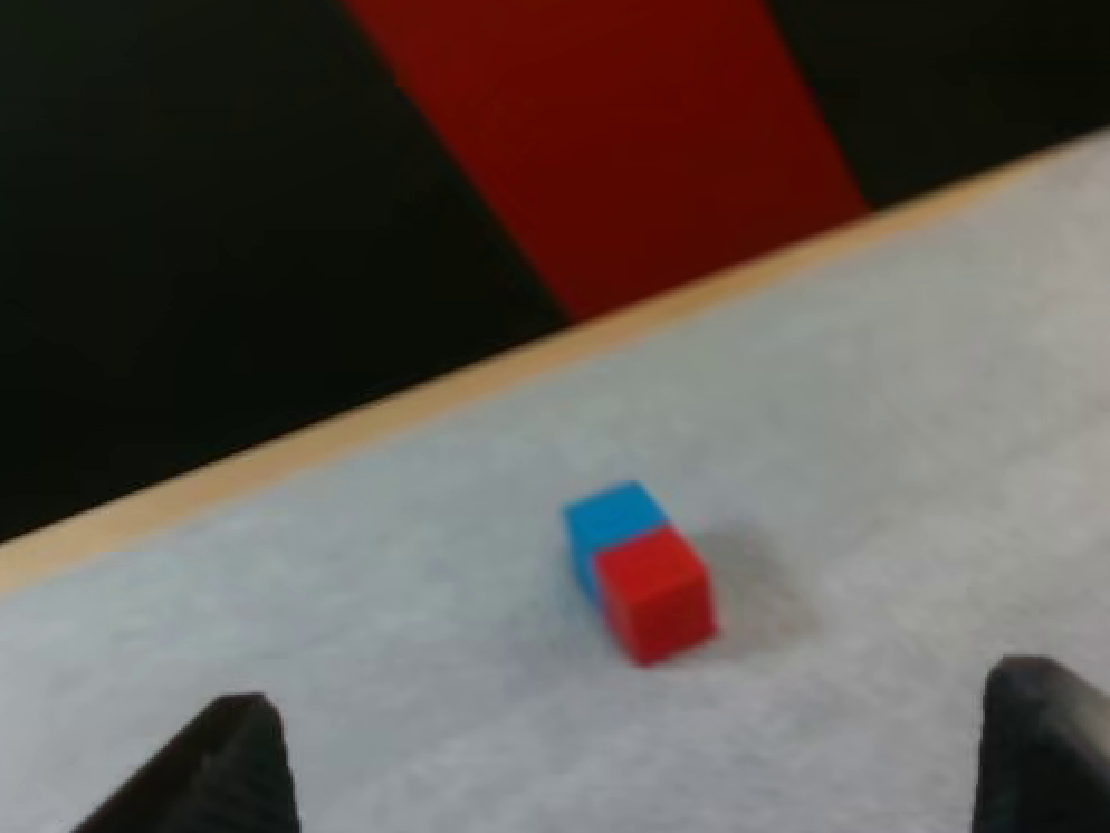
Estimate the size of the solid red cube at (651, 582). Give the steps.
Real size ≈ 5.2 cm
Endpoints: (634, 538), (679, 650)
Size in pixels = √((679 - 634)² + (650 - 538)²) = 121 px
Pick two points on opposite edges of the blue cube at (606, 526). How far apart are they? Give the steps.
Real size ≈ 4.9 cm
Endpoints: (574, 566), (640, 485)
Size in pixels = √((640 - 574)² + (566 - 485)²) = 104 px
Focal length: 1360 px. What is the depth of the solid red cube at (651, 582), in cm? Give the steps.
Distance = focal length · real size / size in pixels = 1360 · 5.2 / 121 = 58.4 cm
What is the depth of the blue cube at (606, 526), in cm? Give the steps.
Distance = focal length · real size / size in pixels = 1360 · 4.9 / 104 = 64.1 cm
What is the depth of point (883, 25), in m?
1.208
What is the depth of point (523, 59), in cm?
109.6
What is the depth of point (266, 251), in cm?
108.3
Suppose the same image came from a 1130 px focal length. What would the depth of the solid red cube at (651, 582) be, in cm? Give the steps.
Distance = focal length · real size / size in pixels = 1130 · 5.2 / 121 = 48.6 cm
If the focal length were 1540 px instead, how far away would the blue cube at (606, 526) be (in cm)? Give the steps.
Distance = focal length · real size / size in pixels = 1540 · 4.9 / 104 = 72.6 cm
